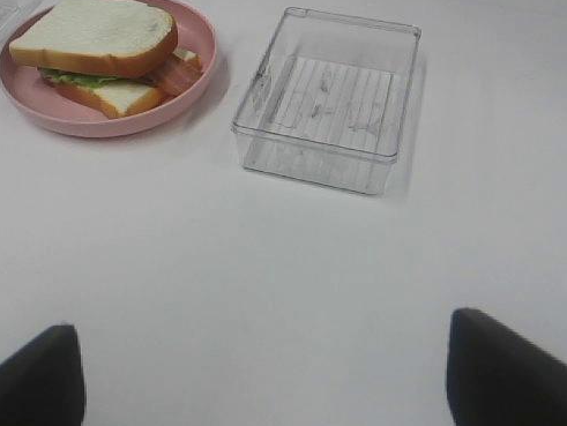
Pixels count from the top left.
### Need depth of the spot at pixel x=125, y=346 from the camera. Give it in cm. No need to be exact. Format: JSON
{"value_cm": 38}

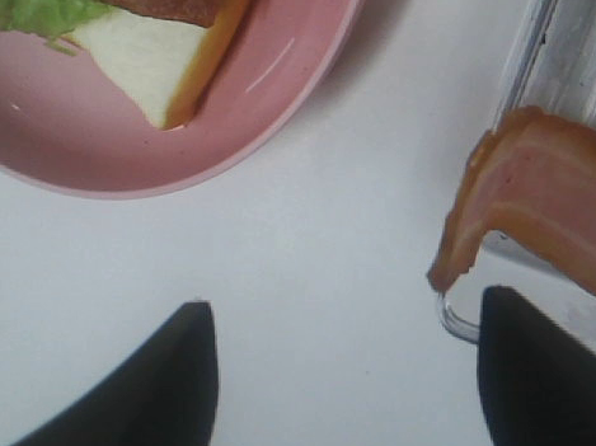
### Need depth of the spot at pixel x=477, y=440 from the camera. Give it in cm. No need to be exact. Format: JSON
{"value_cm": 25}

